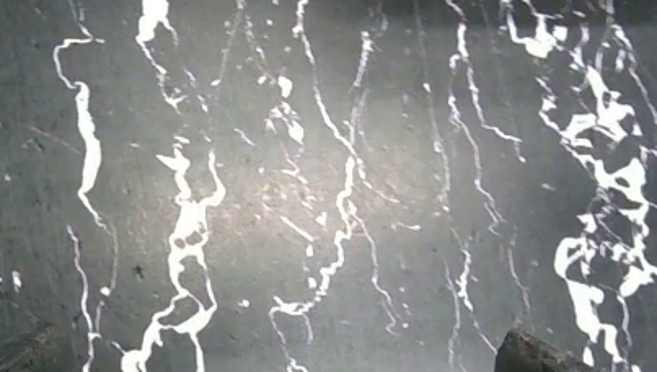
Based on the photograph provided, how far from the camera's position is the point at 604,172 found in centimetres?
36.6

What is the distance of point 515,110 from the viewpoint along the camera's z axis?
0.359 meters

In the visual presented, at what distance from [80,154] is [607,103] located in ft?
0.854

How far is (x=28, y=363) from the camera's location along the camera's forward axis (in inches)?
4.67

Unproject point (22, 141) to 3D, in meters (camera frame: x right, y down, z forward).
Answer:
(-0.132, -0.019, 0.301)

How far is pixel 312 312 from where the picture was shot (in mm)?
318

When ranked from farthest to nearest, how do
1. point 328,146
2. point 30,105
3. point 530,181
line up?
point 530,181, point 328,146, point 30,105

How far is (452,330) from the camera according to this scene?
333mm

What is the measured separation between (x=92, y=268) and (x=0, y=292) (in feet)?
0.128

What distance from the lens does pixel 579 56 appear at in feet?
1.223

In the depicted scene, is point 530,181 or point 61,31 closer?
point 61,31

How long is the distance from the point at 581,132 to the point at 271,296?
178mm

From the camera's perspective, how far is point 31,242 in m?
0.295

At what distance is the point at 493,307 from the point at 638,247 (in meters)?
0.086

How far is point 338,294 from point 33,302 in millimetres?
134

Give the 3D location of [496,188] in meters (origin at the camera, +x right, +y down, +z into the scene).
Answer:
(0.081, 0.002, 0.350)

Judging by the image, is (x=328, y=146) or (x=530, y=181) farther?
(x=530, y=181)

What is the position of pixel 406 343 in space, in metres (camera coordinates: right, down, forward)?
(0.036, 0.074, 0.326)

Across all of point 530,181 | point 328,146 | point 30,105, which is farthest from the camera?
point 530,181

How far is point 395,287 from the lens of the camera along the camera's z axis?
12.97 inches

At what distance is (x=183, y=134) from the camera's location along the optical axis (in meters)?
0.318

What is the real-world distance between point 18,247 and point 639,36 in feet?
1.064

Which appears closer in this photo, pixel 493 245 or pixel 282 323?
pixel 282 323
